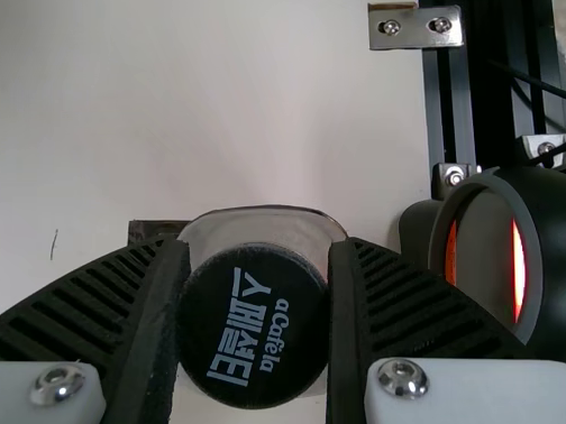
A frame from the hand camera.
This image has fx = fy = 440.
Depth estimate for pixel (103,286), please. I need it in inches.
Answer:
3.9
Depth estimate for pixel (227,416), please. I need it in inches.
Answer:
12.1
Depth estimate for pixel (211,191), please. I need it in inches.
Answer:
12.9
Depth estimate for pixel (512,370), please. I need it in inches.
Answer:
2.7
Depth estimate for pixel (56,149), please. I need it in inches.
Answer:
13.2
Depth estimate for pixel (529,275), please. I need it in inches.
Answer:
6.6
